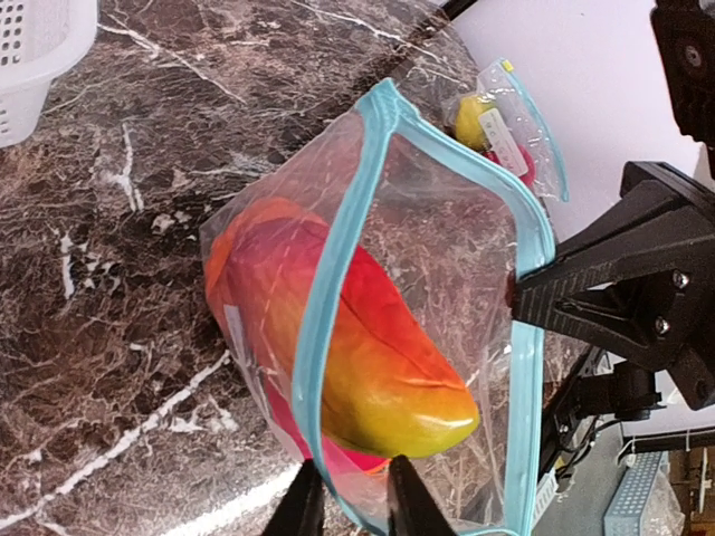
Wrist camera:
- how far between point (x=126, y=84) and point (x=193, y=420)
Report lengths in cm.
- 24.6 centimeters
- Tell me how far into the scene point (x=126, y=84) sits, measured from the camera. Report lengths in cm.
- 23.5 centimeters
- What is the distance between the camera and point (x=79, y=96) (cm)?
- 21.0 centimeters
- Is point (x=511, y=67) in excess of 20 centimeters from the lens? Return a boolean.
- True
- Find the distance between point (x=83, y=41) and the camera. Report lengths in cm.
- 12.3 centimeters
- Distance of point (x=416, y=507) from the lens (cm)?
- 6.6 centimeters
